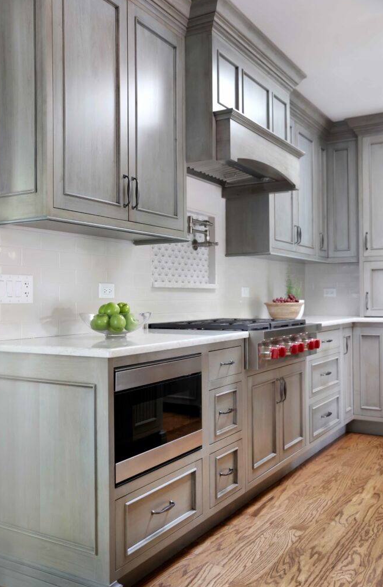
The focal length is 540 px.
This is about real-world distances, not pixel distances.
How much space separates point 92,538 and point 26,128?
1482 mm

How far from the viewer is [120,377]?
1869mm

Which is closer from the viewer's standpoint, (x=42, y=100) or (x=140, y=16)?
(x=42, y=100)

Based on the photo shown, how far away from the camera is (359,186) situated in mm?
4703

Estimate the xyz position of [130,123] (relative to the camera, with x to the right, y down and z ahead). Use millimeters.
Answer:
(-272, -755, 2409)

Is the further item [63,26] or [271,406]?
[271,406]

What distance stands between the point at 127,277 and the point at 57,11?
4.32 feet

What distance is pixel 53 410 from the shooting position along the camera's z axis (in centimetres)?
194

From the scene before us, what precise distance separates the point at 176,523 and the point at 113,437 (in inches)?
23.1

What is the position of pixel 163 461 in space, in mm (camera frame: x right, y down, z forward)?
(-110, 653, 2106)

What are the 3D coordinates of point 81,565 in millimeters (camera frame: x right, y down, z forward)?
(-380, 939, 1866)

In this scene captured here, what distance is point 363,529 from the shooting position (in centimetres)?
255

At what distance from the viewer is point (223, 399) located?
2.57 meters

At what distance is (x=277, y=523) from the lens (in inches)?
103

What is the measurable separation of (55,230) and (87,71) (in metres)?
0.69

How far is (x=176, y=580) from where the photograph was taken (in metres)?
2.08

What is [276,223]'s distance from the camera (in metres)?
3.87

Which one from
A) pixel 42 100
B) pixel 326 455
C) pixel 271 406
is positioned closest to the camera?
pixel 42 100

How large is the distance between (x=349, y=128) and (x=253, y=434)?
312 centimetres

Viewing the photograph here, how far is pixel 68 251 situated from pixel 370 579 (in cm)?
187

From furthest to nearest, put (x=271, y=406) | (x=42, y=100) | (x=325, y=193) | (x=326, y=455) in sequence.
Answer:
1. (x=325, y=193)
2. (x=326, y=455)
3. (x=271, y=406)
4. (x=42, y=100)

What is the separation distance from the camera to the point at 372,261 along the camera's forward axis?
4.67m

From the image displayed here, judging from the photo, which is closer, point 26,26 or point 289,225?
point 26,26
